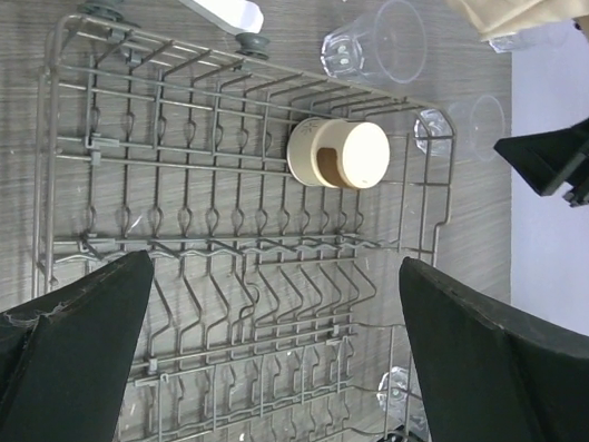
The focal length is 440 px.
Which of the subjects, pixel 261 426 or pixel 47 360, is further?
pixel 261 426

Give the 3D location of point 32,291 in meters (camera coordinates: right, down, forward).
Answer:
(-0.208, 0.056, 0.338)

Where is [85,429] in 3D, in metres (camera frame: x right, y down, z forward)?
(-0.048, 0.048, 0.098)

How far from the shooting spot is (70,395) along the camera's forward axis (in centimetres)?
9.1

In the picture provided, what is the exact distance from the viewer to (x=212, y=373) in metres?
0.454

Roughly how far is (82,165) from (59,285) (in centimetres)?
10.2

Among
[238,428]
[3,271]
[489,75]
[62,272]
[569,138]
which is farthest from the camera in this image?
[489,75]

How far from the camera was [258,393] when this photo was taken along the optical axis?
1.618 ft

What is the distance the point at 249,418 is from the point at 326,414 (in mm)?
123

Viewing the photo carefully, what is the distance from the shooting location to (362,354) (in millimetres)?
594

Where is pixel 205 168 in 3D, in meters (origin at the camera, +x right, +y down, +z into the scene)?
(-0.087, -0.051, 0.423)

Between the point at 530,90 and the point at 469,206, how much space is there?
0.840 feet

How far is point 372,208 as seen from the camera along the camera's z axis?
57.6 cm

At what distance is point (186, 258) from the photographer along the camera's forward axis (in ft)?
1.386

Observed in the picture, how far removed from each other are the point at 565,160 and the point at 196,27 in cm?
36.4

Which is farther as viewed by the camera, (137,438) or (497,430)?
(137,438)

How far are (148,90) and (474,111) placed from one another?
0.526 meters

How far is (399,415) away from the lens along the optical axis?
65.4 cm

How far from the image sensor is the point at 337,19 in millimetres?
505

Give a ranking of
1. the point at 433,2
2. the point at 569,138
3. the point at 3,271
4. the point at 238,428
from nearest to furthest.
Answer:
the point at 3,271 → the point at 569,138 → the point at 238,428 → the point at 433,2

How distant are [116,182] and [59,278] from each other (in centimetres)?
9.3

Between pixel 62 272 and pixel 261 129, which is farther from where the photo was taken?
pixel 261 129

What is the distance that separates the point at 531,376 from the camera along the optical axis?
0.073 meters
